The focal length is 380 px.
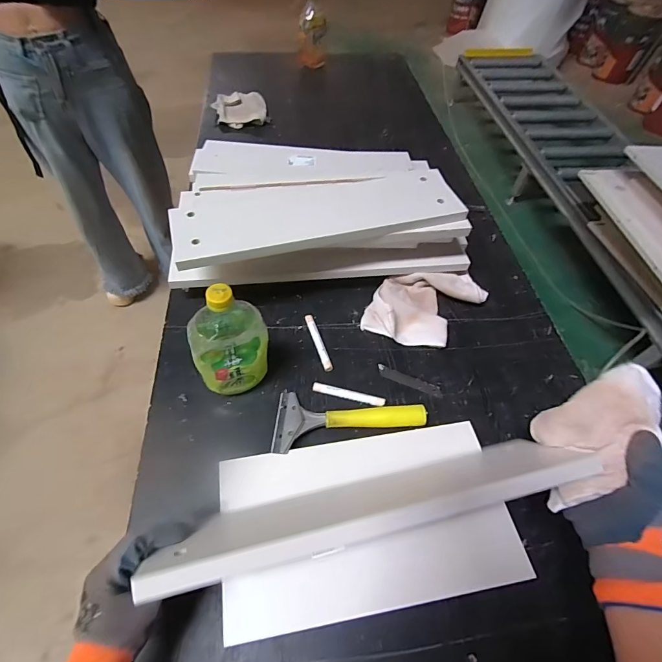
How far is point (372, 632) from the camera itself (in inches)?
16.00

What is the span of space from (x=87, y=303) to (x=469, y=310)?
5.148 feet

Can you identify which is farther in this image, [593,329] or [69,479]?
[593,329]

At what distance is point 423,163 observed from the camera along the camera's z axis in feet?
3.02

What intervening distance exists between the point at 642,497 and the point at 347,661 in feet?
1.11

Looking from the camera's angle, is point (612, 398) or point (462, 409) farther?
point (462, 409)

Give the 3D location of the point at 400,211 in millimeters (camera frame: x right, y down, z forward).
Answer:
(115, -199, 635)

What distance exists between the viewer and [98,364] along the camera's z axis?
1468 mm

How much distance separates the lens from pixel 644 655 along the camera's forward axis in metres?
0.32

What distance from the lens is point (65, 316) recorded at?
4.992 feet

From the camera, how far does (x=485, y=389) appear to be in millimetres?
592

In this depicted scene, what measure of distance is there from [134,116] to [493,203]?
6.302 ft

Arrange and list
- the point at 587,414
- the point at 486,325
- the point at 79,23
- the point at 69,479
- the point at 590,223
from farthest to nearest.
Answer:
the point at 590,223
the point at 69,479
the point at 79,23
the point at 486,325
the point at 587,414

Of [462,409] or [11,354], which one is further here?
[11,354]

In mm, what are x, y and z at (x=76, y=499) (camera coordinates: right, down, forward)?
(-907, 601, 1296)

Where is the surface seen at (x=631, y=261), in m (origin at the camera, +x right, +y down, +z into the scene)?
(1.107, -0.257, 1.437)

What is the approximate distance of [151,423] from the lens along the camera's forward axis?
20.32 inches

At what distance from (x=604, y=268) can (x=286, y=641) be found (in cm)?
179.5

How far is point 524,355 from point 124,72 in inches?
49.64

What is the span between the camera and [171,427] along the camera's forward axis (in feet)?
1.68

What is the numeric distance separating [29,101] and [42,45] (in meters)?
0.15

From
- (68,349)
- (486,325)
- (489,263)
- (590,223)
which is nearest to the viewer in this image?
(486,325)

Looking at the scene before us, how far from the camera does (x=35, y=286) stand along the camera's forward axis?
70.14 inches
